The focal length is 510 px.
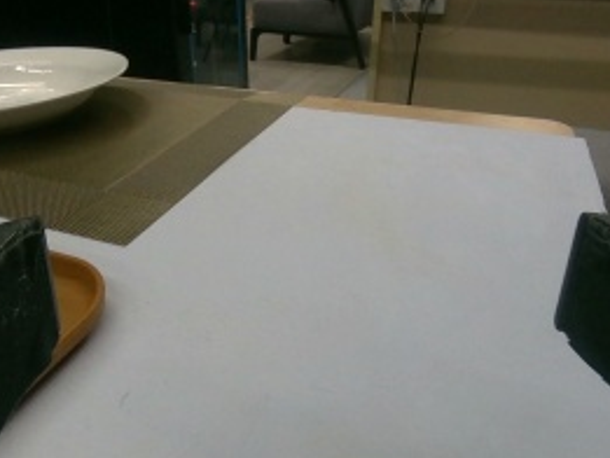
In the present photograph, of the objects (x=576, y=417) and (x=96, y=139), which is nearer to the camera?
(x=576, y=417)

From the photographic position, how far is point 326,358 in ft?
0.644

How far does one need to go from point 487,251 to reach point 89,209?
8.85 inches

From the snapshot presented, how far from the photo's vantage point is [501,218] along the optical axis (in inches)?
11.53

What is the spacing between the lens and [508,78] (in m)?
1.456

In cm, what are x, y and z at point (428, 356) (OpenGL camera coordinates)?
(4.7, -4.9, -19.8)

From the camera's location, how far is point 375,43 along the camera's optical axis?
1.522 m

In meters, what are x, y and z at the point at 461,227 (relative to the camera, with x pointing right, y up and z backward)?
(0.085, 0.000, -0.284)

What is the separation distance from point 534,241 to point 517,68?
1.330m

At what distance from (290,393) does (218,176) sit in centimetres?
19.2

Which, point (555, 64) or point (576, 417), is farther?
point (555, 64)

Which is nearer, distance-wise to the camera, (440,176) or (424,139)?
(440,176)

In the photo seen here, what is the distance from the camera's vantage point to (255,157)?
1.200 feet

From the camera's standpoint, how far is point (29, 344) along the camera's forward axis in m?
0.077

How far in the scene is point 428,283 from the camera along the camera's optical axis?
23.9 centimetres

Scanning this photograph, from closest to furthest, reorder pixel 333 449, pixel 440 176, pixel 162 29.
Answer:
1. pixel 333 449
2. pixel 440 176
3. pixel 162 29

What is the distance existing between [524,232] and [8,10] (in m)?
1.395

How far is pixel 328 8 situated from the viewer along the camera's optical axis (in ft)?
10.375

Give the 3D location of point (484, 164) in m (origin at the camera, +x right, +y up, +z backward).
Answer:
(0.122, 0.044, -0.357)

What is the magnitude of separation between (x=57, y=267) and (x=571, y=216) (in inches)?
10.91

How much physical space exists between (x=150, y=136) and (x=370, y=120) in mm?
182

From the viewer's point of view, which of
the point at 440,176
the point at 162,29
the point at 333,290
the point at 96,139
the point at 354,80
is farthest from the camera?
the point at 354,80

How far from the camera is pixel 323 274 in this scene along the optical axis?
24.5 cm
